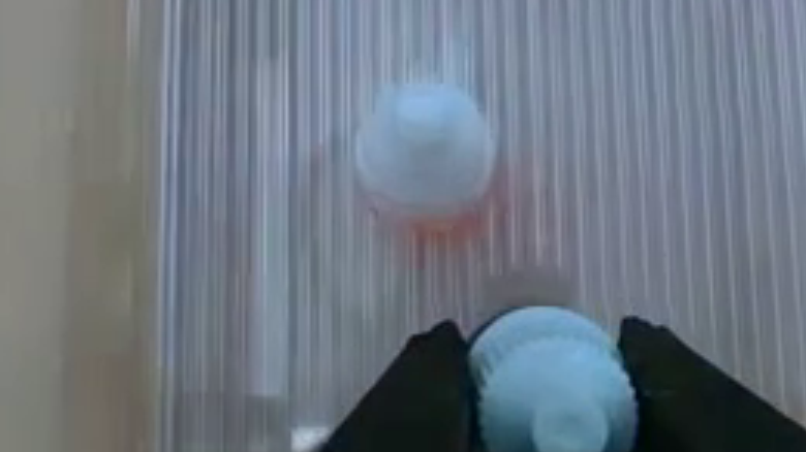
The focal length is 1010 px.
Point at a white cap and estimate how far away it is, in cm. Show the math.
Pixel: (423, 150)
Edges: (424, 85), (424, 218)
Size in pixels = 218 - 85 = 133 px
Physical size ~ 1.6 cm
Distance from the camera = focal length * physical size / size in pixels = 1010 * 1.6 / 133 = 12.2 cm
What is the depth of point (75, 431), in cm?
14.8
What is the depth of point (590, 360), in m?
0.090
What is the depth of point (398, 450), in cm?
7.5
